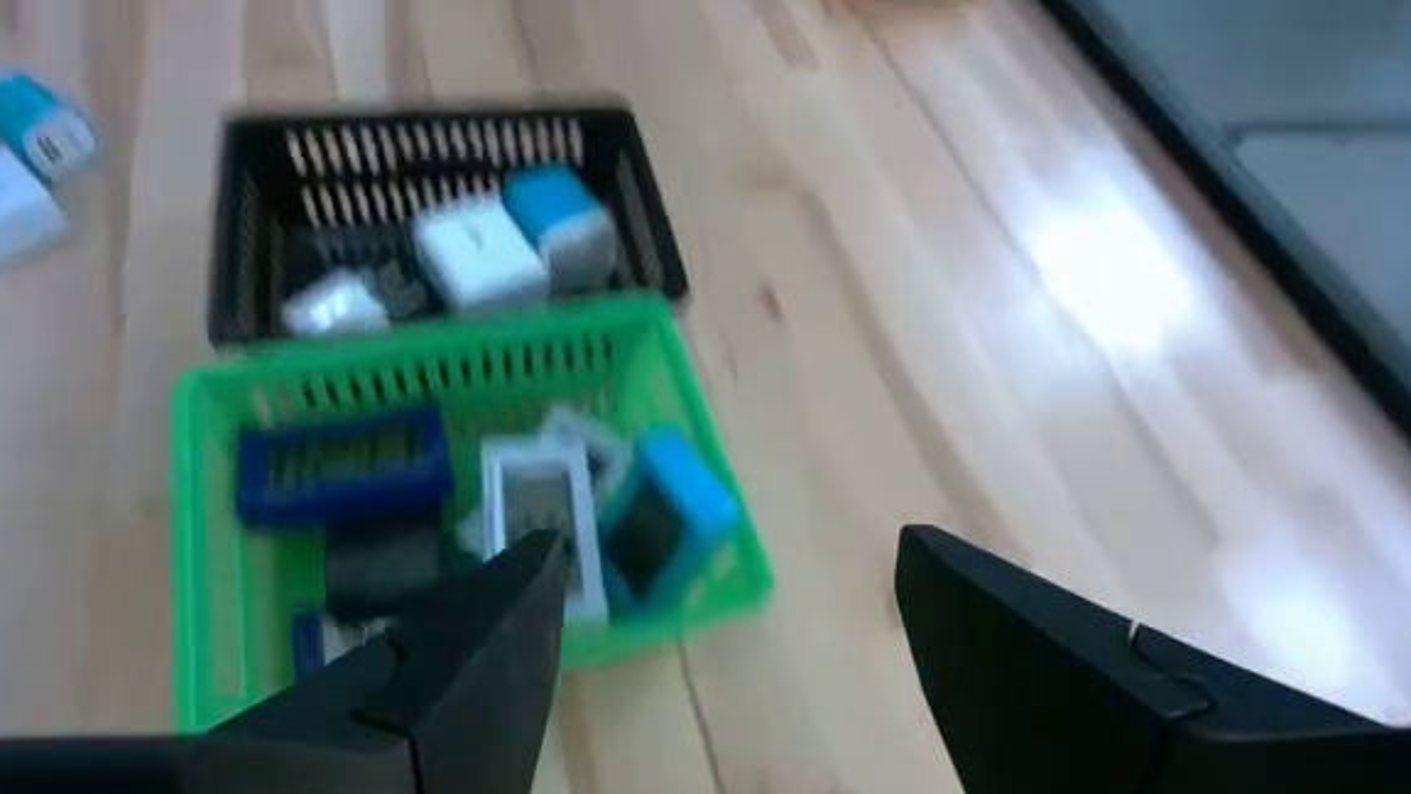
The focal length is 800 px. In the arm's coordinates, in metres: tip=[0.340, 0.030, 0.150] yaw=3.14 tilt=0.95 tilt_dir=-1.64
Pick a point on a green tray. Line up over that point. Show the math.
Green tray: at (216, 513)
Going straight down, the gripper lands at: (661, 788)
Offset right in the picture ≈ -0.129 m
Offset up in the picture ≈ 0.060 m
Picture right, in the arm's axes = (cos(yaw), sin(yaw)) = (cos(3.14), sin(3.14)) = (-1.000, 0.002)
Picture up, in the arm's axes = (-sin(yaw), cos(yaw)) = (-0.002, -1.000)
Move = offset right × picture right + offset up × picture up = -0.129 × (-1.000, 0.002) + 0.060 × (-0.002, -1.000) = (0.129, -0.060) m
Goal = tip + move = (0.340, 0.030) + (0.129, -0.060) = (0.469, -0.030) m
Distance to move = √(0.129² + (-0.060)²) = 0.142 m
Lined up before moving (within 0.02 m)? 0.142 ≥ 0.02, so no
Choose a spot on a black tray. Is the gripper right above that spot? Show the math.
Black tray: at (251, 234)
Going straight down, the gripper lands at: (661, 788)
Offset right in the picture ≈ -0.152 m
Offset up in the picture ≈ 0.173 m
Picture right, in the arm's axes = (cos(yaw), sin(yaw)) = (cos(3.14), sin(3.14)) = (-1.000, 0.002)
Picture up, in the arm's axes = (-sin(yaw), cos(yaw)) = (-0.002, -1.000)
Move = offset right × picture right + offset up × picture up = -0.152 × (-1.000, 0.002) + 0.173 × (-0.002, -1.000) = (0.152, -0.173) m
Goal = tip + move = (0.340, 0.030) + (0.152, -0.173) = (0.492, -0.143) m
Distance to move = √(0.152² + (-0.173)²) = 0.230 m
Lined up (within 0.02 m)? 0.230 ≥ 0.02, so no
